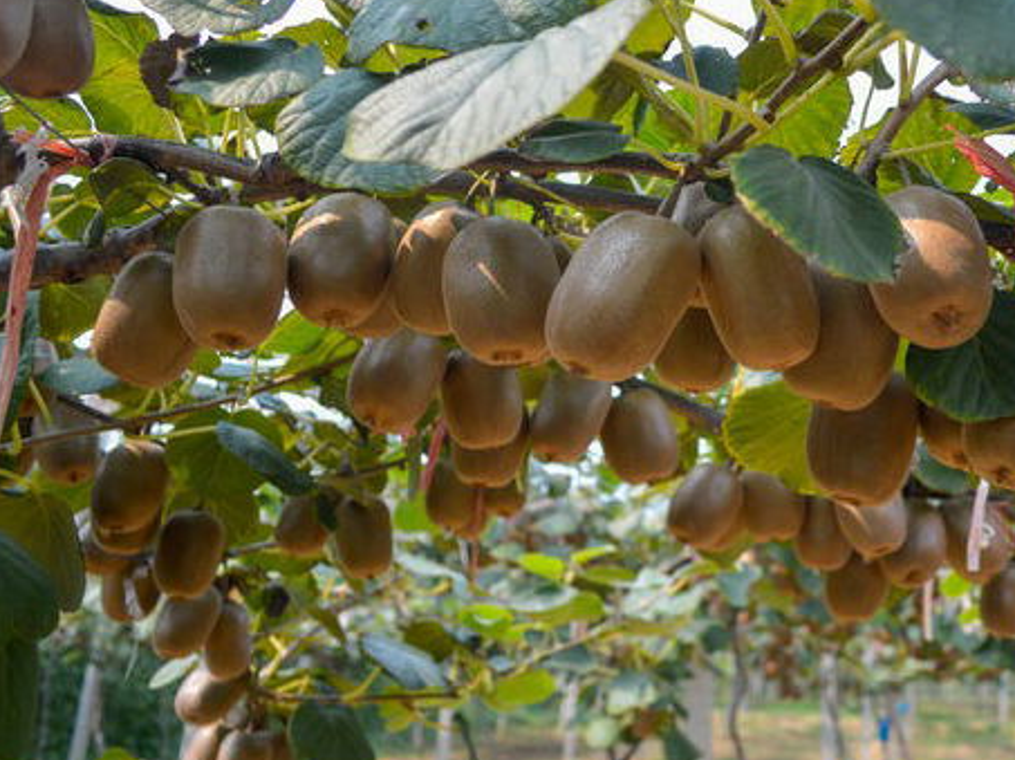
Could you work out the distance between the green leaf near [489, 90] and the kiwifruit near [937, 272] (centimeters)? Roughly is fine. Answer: In the real scene, the green leaf near [489, 90] and the kiwifruit near [937, 272] are separated by 19cm, point to point.
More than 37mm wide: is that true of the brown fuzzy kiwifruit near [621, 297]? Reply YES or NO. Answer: YES
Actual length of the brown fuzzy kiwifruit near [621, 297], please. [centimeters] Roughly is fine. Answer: The span of the brown fuzzy kiwifruit near [621, 297] along its longest direction is 7cm.
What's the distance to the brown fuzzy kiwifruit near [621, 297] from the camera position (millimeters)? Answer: The camera sees the brown fuzzy kiwifruit near [621, 297] at a depth of 657mm.
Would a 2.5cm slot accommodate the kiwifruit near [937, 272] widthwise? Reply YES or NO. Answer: NO
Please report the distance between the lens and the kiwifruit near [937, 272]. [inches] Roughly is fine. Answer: The depth of the kiwifruit near [937, 272] is 26in.
